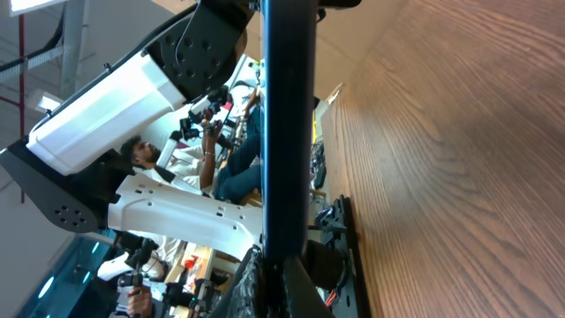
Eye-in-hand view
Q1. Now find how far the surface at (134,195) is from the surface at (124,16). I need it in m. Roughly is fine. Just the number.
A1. 3.6

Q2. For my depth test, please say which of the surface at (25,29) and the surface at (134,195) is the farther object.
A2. surface at (25,29)

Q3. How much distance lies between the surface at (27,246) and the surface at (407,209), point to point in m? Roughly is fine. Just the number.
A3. 4.5

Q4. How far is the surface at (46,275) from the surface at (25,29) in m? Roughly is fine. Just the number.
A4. 2.8

